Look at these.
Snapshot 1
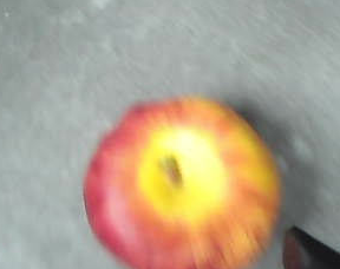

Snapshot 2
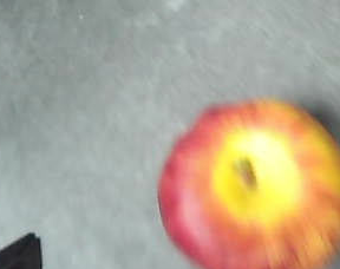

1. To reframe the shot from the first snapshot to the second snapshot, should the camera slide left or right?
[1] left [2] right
1
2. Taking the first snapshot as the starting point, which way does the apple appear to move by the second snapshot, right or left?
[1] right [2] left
1
